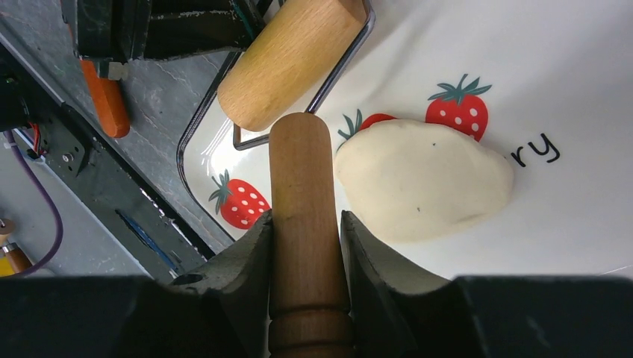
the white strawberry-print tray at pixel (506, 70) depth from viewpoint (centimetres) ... 15.8
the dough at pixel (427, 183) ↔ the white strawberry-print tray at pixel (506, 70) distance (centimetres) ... 7.5
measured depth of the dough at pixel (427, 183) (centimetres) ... 20.0
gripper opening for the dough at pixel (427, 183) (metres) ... 0.093
